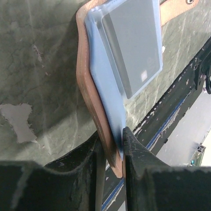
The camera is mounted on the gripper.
left/right distance from the fingertips to the grey card at <131, 43>
(in cm) Answer: Right by 1.3 cm.
how far till the fingertips are even with the grey card at <131, 43>
(in cm) Answer: 5.9 cm.
